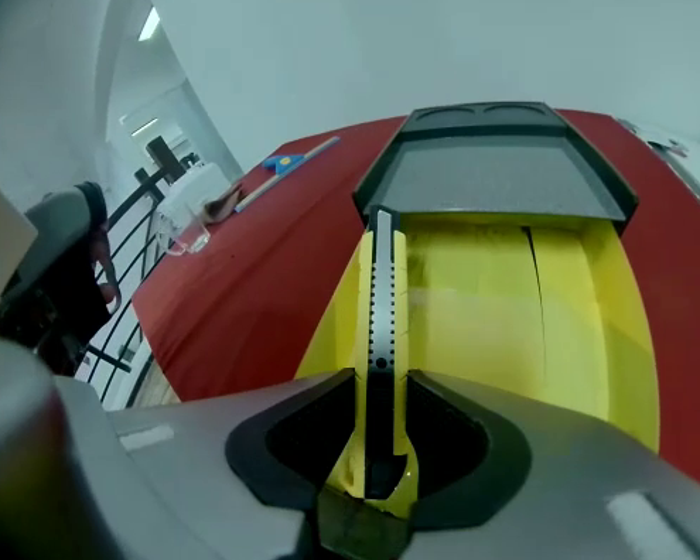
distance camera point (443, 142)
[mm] 210 millimetres
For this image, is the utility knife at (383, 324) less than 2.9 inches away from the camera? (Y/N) N
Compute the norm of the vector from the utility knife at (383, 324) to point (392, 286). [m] 0.021 metres
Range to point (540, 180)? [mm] 129 millimetres
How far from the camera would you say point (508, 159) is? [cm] 15.7 centimetres
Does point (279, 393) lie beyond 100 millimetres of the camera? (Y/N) N
